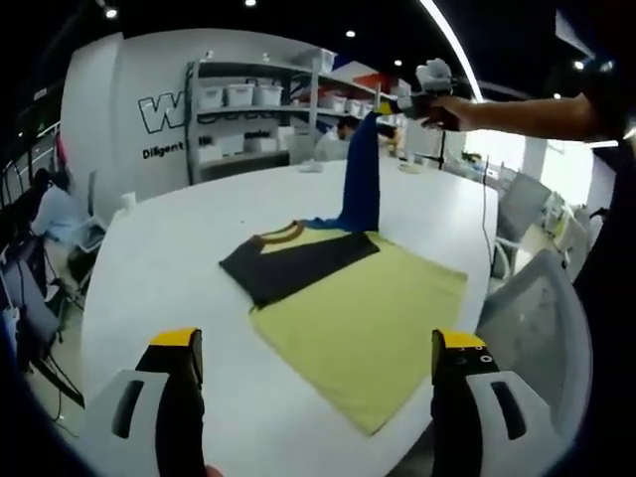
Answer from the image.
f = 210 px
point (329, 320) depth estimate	29.4 centimeters.
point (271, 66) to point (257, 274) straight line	246.7 centimeters.
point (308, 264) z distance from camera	40.1 centimeters.
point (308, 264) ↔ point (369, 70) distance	491.1 centimeters.
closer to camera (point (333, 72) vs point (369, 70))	Point (333, 72).
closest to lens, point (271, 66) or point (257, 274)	Point (257, 274).
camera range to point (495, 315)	27.7 centimeters.
